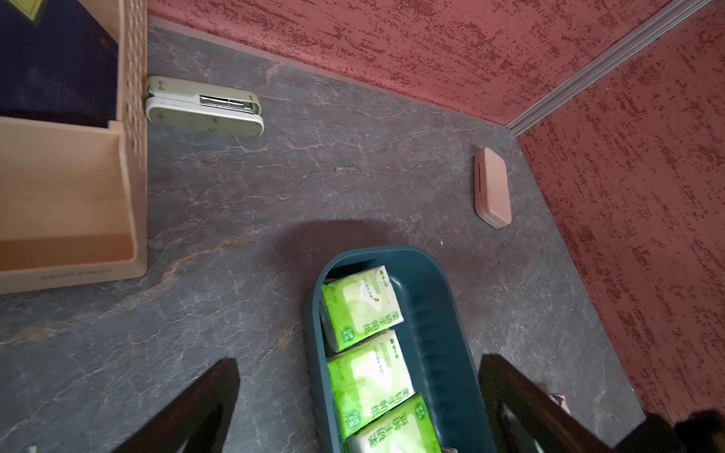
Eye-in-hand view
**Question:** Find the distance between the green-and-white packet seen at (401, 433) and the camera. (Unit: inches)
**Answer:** 8.1 in

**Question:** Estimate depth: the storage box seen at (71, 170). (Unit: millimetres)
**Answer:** 163 mm

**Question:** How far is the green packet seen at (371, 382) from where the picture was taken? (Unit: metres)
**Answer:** 0.209 m

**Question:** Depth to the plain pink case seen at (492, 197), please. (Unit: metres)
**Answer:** 0.484 m

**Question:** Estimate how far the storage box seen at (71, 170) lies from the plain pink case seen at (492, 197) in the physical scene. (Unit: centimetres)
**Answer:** 54.2 cm

